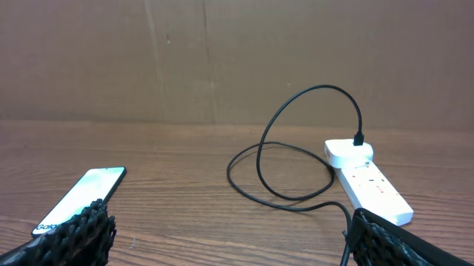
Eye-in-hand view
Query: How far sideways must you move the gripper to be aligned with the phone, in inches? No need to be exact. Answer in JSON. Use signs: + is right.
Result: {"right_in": -9}
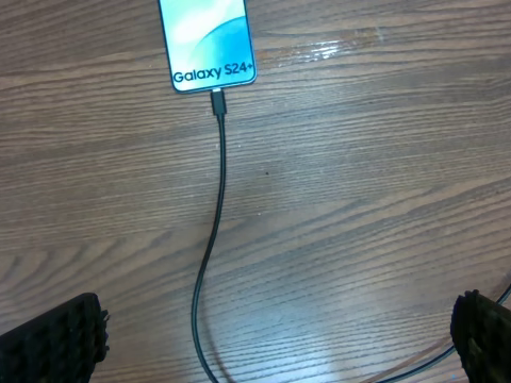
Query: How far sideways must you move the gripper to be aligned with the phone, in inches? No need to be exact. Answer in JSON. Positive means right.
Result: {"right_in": -2}
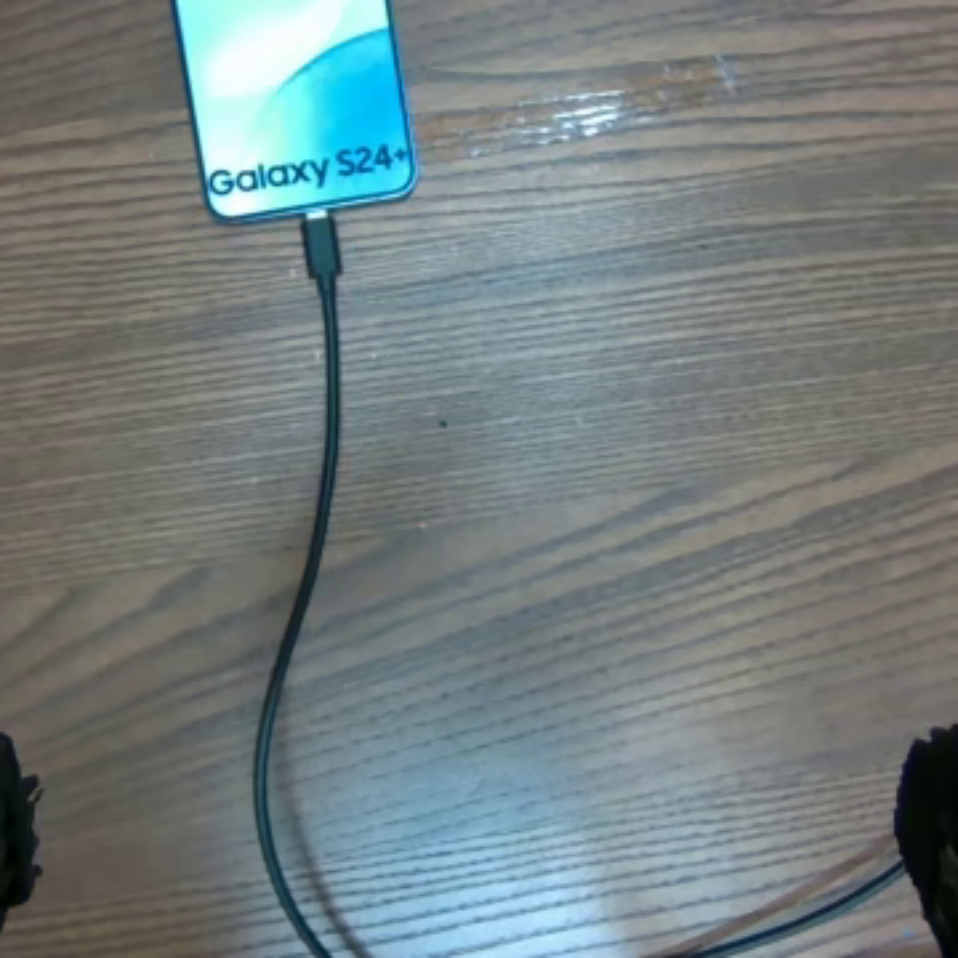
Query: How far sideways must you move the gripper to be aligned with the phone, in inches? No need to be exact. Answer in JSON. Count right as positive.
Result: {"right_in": -2}
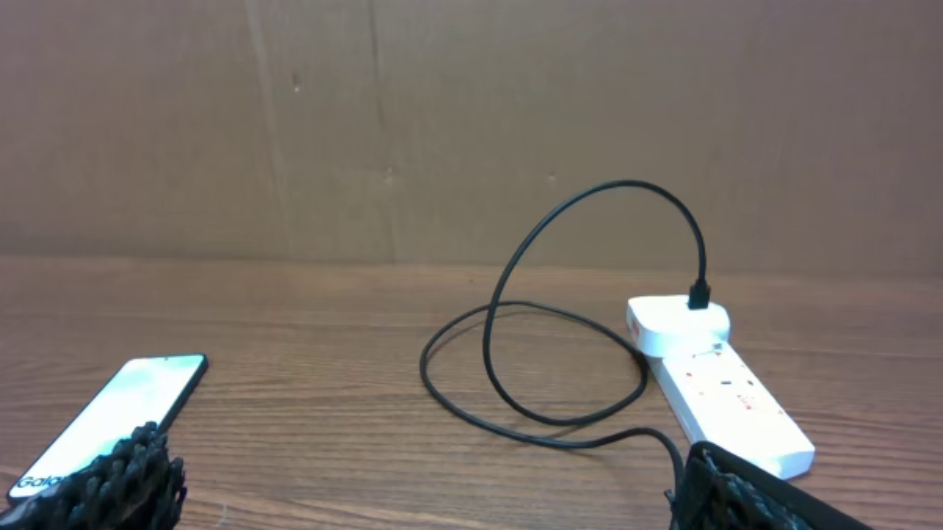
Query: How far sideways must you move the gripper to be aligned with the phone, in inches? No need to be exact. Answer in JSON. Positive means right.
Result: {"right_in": -9}
